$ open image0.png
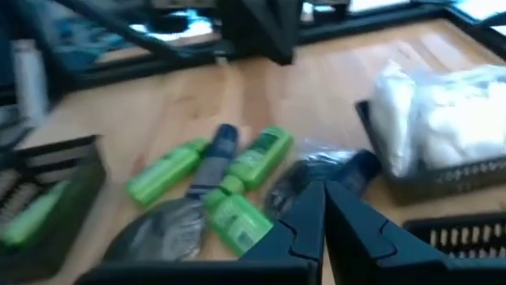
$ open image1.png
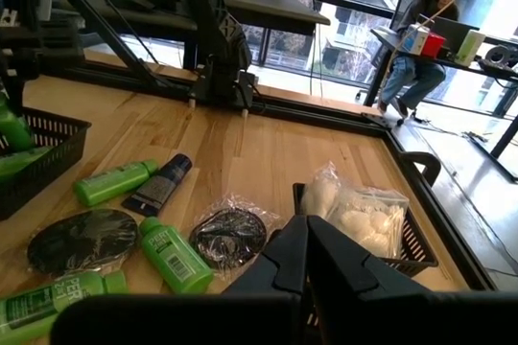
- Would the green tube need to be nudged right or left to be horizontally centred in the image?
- Right.
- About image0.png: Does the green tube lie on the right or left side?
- Left.
